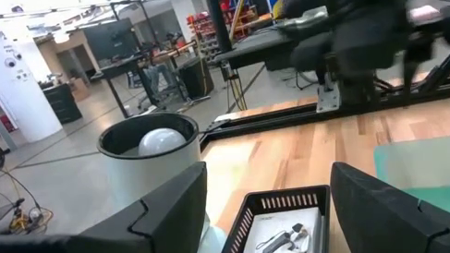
Relative to the gripper, how far over to the left or right is the black perforated basket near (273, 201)?
Answer: right 3.4 centimeters
How far is it, along the gripper's heading, from the fingertips to the black perforated basket?
Answer: approx. 27.2 centimeters
wrist cam says up or down from the gripper's centerline for the black perforated basket?
Answer: down
